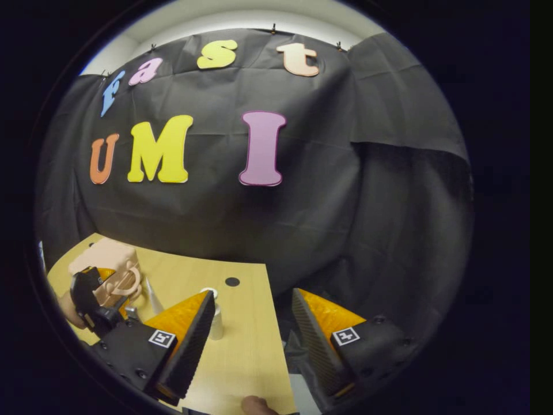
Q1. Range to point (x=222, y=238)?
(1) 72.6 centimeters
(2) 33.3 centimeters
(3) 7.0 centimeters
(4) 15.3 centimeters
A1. 1

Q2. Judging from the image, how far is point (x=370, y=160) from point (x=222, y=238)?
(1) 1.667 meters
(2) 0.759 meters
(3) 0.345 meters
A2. 2

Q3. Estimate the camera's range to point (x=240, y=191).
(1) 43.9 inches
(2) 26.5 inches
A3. 2

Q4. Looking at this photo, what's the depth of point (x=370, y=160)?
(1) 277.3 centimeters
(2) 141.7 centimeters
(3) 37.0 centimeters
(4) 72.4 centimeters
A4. 4

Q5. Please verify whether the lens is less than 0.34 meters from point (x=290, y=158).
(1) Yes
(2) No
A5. 2

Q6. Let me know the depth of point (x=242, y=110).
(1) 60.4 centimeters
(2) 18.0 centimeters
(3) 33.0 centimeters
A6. 1

